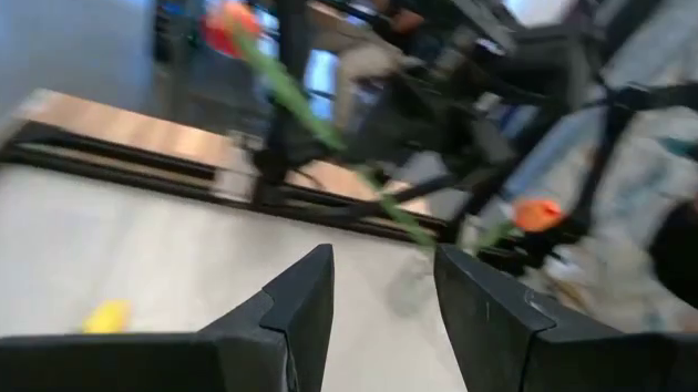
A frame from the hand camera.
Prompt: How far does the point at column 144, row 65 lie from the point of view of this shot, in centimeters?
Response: 219.3 cm, roughly.

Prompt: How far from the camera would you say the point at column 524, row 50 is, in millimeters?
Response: Its depth is about 283 mm.

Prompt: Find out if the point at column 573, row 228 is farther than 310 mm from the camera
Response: yes

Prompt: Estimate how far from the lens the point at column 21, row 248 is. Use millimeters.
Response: Somewhere near 430 mm.

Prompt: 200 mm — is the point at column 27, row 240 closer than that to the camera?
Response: no

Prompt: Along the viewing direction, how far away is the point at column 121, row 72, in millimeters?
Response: Its depth is about 2065 mm.

